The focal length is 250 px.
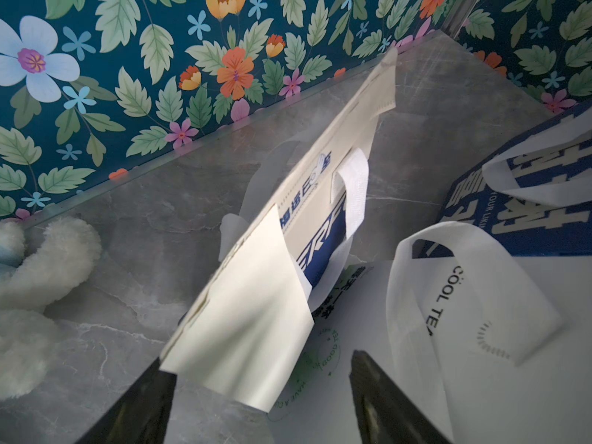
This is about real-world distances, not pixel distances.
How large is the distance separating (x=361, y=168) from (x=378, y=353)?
0.123 m

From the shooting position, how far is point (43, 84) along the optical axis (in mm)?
261

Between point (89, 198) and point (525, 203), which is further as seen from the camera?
point (89, 198)

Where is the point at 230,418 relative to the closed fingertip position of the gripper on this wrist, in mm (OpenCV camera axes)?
(-68, 169, 194)

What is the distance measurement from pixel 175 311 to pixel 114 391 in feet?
0.353

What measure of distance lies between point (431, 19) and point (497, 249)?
26.25 inches

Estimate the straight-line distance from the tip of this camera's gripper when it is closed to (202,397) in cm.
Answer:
27.0

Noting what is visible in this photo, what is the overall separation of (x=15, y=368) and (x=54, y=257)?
0.112m

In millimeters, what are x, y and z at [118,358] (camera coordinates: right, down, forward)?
(-229, 165, 294)

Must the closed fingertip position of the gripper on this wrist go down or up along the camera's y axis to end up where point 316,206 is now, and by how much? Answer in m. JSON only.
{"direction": "up", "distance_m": 0.061}

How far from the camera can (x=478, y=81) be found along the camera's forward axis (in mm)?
597

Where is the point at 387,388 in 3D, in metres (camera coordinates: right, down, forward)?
(0.028, 0.049, 0.082)

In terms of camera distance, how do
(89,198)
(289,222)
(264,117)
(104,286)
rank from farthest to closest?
(264,117), (89,198), (104,286), (289,222)

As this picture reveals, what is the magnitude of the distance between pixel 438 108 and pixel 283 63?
331 mm

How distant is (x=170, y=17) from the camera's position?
296 mm

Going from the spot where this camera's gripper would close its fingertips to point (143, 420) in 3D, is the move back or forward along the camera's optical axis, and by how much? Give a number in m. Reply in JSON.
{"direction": "back", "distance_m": 0.032}

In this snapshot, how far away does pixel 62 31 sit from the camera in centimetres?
24.2

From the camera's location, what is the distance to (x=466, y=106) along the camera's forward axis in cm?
55.9

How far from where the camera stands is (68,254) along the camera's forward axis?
26.5 cm

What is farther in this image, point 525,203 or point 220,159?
point 220,159

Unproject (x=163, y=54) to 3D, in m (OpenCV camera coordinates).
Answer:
(-0.181, -0.213, 0.319)

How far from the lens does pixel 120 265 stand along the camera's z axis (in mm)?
340

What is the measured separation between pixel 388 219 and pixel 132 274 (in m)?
0.405

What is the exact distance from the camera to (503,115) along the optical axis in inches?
21.91

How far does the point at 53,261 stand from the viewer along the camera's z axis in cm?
25.8

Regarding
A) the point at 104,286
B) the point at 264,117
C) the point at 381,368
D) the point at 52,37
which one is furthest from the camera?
the point at 264,117
